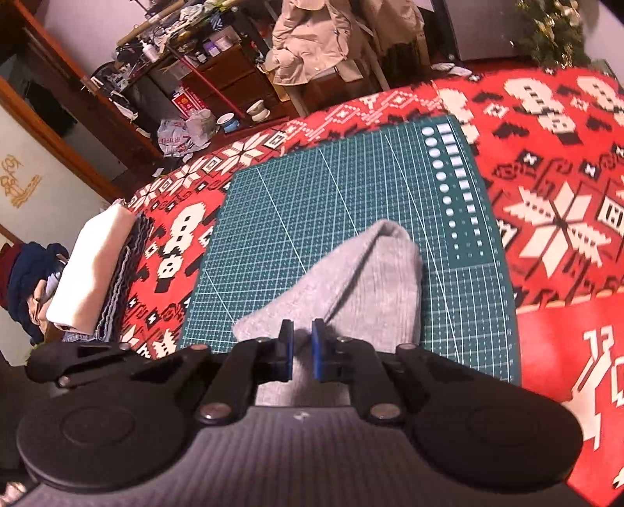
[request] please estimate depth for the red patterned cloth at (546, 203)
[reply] 168 mm.
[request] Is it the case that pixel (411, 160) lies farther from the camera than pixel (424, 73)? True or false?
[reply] False.
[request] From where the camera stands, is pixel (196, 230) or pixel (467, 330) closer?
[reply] Pixel (467, 330).
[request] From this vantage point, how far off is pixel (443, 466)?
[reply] 38 mm.
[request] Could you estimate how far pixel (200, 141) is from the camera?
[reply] 1832 mm.
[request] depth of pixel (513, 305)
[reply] 152 mm.
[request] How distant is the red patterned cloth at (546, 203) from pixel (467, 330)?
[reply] 130 mm.
